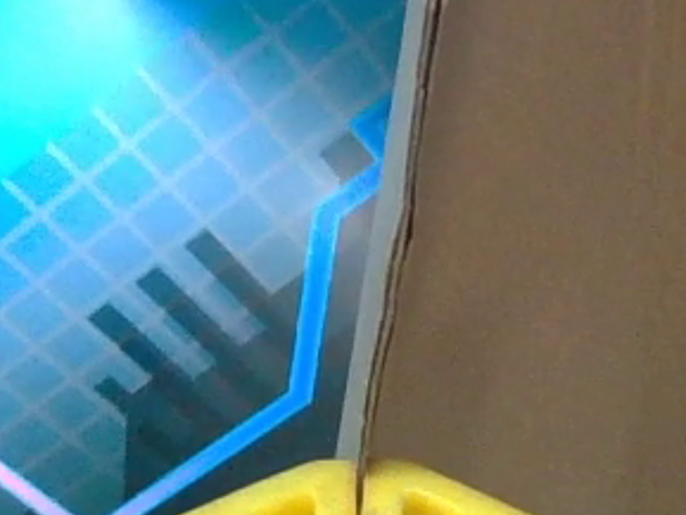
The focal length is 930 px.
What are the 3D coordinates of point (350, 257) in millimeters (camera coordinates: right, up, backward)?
(5, 1, -622)

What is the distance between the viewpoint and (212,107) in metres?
0.559

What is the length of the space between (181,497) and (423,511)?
66.3 cm

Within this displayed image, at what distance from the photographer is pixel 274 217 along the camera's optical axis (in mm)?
601

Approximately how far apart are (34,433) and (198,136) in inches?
10.13

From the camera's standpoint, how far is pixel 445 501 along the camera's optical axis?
0.082 meters

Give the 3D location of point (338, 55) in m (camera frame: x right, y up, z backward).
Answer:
(-0.003, 0.122, -0.550)

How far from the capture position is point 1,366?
2.091 feet

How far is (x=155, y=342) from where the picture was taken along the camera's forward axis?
2.103 feet

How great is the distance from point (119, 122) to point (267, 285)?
149mm

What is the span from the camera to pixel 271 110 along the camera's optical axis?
563mm

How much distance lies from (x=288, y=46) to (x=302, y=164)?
79 millimetres

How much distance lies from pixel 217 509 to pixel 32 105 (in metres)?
0.510

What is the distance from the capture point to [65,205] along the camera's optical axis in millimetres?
582

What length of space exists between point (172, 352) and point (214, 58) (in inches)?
8.43

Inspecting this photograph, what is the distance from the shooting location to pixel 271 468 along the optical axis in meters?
0.709

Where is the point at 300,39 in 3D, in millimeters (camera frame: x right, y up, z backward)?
(-25, 130, -542)

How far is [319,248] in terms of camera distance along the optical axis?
0.616 metres
